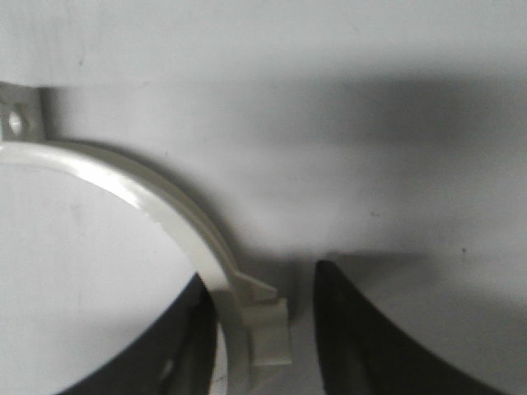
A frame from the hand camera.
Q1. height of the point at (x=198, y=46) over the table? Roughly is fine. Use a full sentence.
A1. Measured up from the table, the point at (x=198, y=46) is at 0.00 metres.

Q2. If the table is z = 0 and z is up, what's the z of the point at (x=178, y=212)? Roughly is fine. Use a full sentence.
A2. Measured up from the table, the point at (x=178, y=212) is at 0.02 metres.

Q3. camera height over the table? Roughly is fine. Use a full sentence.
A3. The lens's height over the table is 0.12 metres.

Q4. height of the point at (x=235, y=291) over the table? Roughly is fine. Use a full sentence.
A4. Relative to the table, the height of the point at (x=235, y=291) is 0.02 metres.

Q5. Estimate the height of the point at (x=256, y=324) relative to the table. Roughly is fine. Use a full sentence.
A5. The point at (x=256, y=324) is 0.02 metres above the table.

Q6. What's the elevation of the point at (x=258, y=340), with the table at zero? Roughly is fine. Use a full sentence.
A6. Relative to the table, the height of the point at (x=258, y=340) is 0.02 metres.

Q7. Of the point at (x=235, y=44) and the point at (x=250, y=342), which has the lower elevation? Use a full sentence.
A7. Of the point at (x=235, y=44) and the point at (x=250, y=342), the point at (x=235, y=44) is lower.

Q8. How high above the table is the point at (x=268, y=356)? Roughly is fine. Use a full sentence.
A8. Measured up from the table, the point at (x=268, y=356) is at 0.02 metres.

